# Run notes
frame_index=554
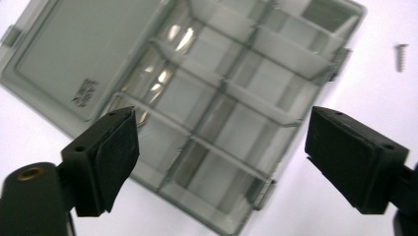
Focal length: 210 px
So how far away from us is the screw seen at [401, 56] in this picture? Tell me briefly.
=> Estimated at 19.1 cm.
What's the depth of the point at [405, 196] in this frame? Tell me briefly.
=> Roughly 6.5 cm from the viewpoint.
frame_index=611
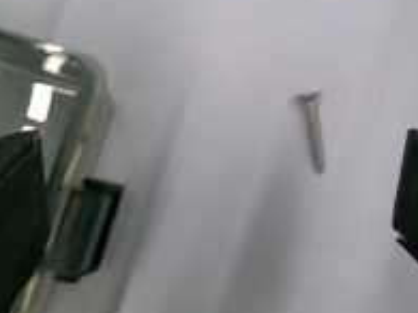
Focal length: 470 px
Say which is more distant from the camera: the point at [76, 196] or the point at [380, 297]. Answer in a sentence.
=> The point at [380, 297] is the more distant one.
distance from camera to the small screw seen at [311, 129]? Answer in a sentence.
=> Its depth is about 14.5 cm.
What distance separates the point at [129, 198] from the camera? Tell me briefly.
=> Estimated at 14.3 cm.
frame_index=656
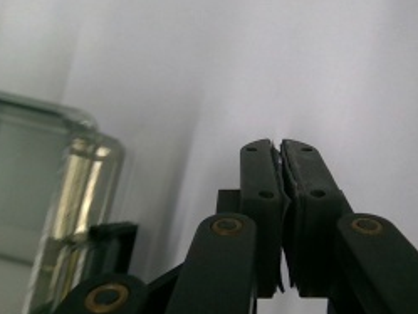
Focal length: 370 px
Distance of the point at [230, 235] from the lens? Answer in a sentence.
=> The depth is 6.8 cm.
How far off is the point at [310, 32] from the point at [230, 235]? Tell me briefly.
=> Around 8.6 cm, point to point.
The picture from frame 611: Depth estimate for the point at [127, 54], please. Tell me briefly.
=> Approximately 14.6 cm.
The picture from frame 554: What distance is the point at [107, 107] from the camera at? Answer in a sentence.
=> It's 16.3 cm away.
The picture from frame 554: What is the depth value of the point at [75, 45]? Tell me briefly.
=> Roughly 20.1 cm from the viewpoint.
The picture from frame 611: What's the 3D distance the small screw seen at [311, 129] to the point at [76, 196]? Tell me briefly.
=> Around 7.4 cm.
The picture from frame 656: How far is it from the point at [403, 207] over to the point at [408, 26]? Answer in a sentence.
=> It's about 6.3 cm.
